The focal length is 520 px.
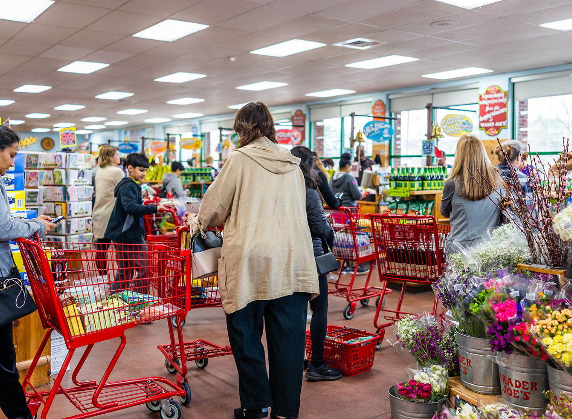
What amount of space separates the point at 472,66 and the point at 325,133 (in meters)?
5.58

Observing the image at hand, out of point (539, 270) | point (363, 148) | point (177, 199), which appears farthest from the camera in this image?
point (363, 148)

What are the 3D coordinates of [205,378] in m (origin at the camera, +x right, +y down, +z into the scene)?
(-0.54, 1.14, 3.51)

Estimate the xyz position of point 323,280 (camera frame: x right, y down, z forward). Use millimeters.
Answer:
(252, 469, 3471)

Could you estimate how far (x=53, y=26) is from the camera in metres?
6.73

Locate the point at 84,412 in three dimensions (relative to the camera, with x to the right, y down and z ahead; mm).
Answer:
(-1073, 1079, 2783)

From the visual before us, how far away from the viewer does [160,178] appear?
36.4 ft

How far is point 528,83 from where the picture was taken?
9758mm

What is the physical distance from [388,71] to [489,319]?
845 cm

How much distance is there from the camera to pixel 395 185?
21.6 ft

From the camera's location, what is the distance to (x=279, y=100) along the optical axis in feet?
45.7

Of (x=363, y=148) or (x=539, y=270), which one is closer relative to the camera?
(x=539, y=270)

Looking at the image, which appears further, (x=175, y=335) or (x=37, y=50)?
(x=37, y=50)

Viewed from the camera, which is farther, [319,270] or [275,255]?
[319,270]

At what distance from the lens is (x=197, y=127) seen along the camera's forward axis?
1830cm

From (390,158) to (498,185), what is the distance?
9177mm

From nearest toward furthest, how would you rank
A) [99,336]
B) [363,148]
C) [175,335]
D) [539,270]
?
[539,270]
[99,336]
[175,335]
[363,148]

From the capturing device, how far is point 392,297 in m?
5.83

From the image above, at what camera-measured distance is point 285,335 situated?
8.63ft

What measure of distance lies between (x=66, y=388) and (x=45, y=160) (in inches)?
193

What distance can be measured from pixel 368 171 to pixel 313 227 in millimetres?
6005

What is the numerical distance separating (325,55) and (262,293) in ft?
21.4

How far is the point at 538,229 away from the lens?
6.85 feet
